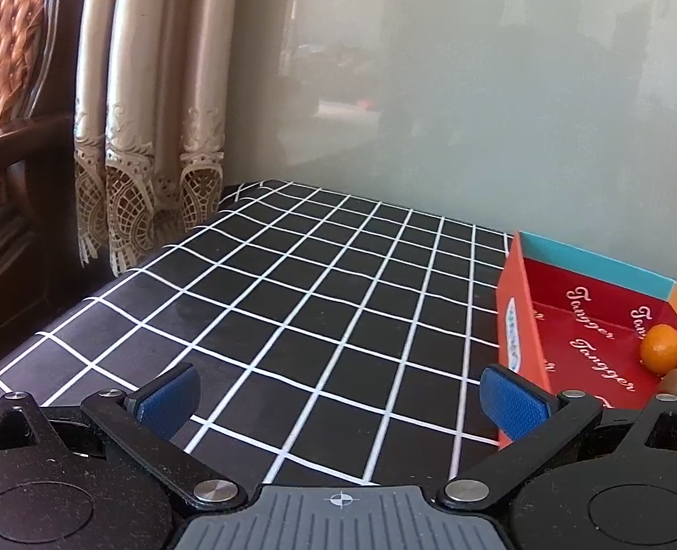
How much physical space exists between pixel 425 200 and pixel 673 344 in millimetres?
361

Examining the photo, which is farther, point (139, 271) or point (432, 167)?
point (432, 167)

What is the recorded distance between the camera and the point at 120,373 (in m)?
0.201

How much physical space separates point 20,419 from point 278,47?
0.557 meters

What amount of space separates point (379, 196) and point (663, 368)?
1.329 ft

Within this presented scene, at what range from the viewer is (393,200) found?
0.556m

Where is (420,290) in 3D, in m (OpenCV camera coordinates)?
(0.064, 0.012, 0.330)

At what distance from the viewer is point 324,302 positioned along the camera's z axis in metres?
0.296

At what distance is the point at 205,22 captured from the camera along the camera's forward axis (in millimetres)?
445

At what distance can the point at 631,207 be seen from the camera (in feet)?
1.502

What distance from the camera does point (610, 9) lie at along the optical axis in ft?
1.212

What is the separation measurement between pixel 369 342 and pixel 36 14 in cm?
66.0

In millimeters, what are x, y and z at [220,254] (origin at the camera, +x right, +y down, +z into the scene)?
(-94, -16, 333)

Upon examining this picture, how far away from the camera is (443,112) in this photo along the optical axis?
49.3 centimetres

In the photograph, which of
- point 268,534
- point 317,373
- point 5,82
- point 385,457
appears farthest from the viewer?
point 5,82

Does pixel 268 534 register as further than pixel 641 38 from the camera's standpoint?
No

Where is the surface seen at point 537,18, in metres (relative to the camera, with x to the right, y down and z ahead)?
(0.240, -0.308, 0.408)

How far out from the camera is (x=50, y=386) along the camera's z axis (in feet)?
0.585

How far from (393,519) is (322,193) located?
47.2 centimetres

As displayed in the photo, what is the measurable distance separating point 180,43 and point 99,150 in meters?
0.172

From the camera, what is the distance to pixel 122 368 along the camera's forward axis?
204 millimetres

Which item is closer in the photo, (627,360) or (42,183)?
(627,360)

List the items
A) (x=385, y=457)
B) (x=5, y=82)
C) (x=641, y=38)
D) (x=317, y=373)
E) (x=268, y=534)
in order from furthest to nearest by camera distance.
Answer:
(x=5, y=82) > (x=641, y=38) > (x=317, y=373) > (x=385, y=457) > (x=268, y=534)
